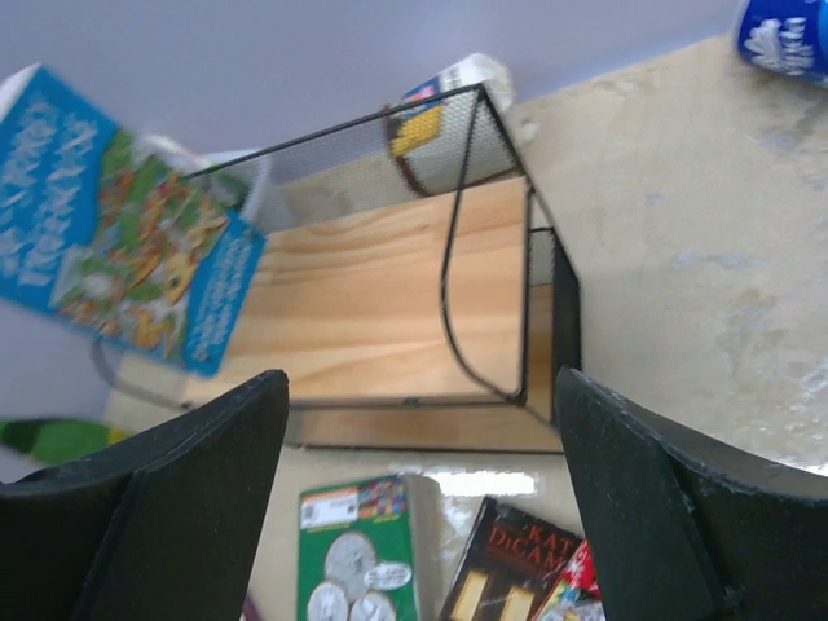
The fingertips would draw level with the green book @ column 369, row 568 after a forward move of 31 mm.
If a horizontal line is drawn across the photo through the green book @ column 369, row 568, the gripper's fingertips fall above it.
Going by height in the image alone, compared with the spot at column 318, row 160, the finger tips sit lower.
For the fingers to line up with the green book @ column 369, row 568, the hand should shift 46 mm to the left.
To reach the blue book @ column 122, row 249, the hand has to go left.
